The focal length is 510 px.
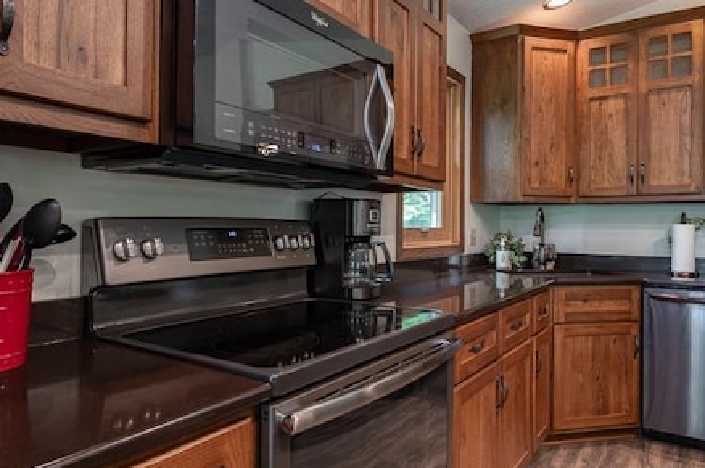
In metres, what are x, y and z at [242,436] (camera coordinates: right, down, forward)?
(-0.18, 0.34, 0.86)

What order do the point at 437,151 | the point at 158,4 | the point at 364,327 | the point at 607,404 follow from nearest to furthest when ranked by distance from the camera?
the point at 158,4 → the point at 364,327 → the point at 437,151 → the point at 607,404

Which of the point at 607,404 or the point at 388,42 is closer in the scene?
the point at 388,42

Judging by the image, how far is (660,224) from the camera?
318cm

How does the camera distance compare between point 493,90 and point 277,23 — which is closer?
point 277,23

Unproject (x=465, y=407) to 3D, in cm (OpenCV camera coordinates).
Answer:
(39, 59, 171)

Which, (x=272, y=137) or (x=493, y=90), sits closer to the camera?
(x=272, y=137)

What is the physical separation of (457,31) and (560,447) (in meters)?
2.49

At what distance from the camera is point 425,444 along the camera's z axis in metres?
1.43

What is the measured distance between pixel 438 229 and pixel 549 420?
121 cm

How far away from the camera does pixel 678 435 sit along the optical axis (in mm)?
2617

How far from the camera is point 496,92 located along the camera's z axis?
318 cm

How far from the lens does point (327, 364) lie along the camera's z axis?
1038 mm

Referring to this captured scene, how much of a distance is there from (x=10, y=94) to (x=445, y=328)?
1.17 meters

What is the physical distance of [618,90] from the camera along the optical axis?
3058 mm

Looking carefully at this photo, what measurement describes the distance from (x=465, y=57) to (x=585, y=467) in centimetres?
245

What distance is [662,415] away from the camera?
8.74 ft

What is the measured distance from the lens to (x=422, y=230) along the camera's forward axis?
2868 millimetres

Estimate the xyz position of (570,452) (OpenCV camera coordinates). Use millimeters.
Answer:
(1150, 1150, 2622)

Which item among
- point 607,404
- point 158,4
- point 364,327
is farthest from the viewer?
point 607,404

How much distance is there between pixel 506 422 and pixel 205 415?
5.37 ft

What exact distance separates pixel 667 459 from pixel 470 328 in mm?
1642

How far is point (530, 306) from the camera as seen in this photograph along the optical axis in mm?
2381
